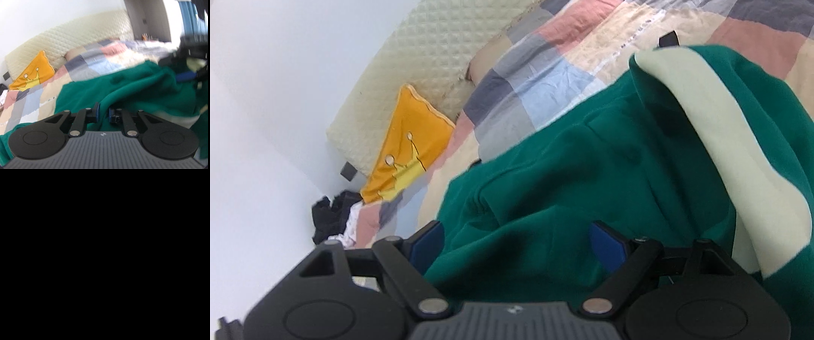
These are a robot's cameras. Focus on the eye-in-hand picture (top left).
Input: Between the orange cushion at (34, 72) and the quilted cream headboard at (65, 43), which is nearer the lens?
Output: It looks like the orange cushion is nearer.
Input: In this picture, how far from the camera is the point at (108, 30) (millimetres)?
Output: Its depth is about 1134 millimetres.
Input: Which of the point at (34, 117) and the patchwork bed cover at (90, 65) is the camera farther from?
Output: The more distant is the patchwork bed cover at (90, 65).
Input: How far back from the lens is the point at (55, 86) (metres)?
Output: Its depth is about 0.608 metres.
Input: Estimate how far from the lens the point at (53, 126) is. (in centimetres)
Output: It's about 6.3 centimetres away.
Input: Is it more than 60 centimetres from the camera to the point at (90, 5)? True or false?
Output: true
